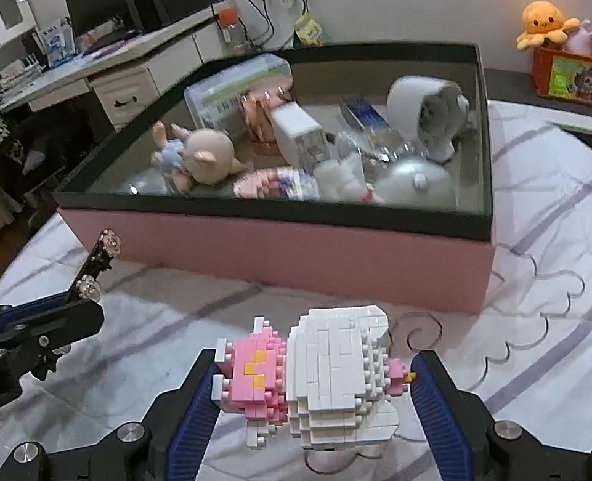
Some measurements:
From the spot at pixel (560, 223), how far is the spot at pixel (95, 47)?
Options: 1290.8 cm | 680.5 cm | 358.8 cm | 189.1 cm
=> 189.1 cm
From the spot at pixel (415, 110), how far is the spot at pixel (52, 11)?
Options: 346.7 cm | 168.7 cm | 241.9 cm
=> 241.9 cm
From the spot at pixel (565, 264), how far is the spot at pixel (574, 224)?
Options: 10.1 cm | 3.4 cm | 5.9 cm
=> 3.4 cm
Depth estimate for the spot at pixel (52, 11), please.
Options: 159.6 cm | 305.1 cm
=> 159.6 cm
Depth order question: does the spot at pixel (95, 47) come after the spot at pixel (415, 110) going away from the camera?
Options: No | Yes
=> Yes
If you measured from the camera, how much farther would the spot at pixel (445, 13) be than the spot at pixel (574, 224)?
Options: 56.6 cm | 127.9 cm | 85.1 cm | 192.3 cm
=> 85.1 cm
